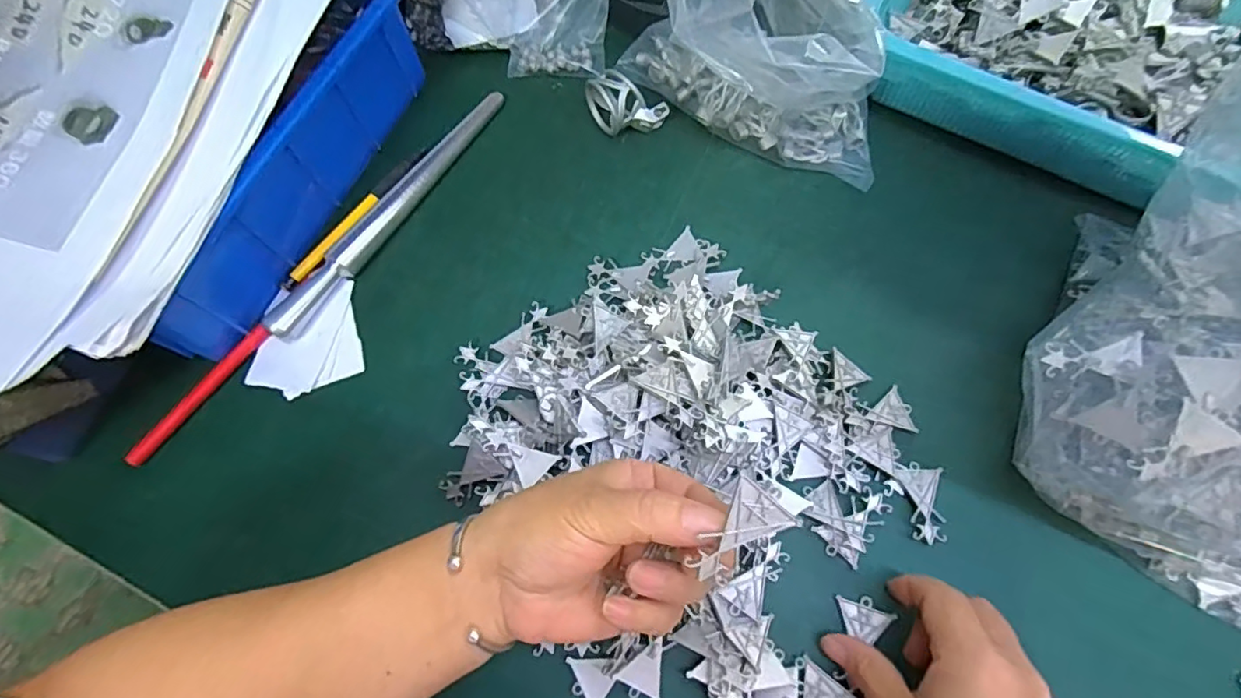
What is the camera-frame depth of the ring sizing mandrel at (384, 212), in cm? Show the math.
Edge pixels: (270, 334), (504, 99)
True span across the line of sight ~ 23.6 cm
Span in pixels = sqrt((504 - 270)**2 + (334 - 99)**2) = 332 px
Focal length ~ 570 px
Distance = focal length * true span / span in pixels = 570 * 23.6 / 332 = 40.5 cm
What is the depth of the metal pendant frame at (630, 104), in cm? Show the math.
Edge pixels: (588, 107), (670, 107)
True span across the line of sight ~ 6.0 cm
Span in pixels = 670 - 588 = 82 px
Distance = focal length * true span / span in pixels = 570 * 6.0 / 82 = 41.7 cm
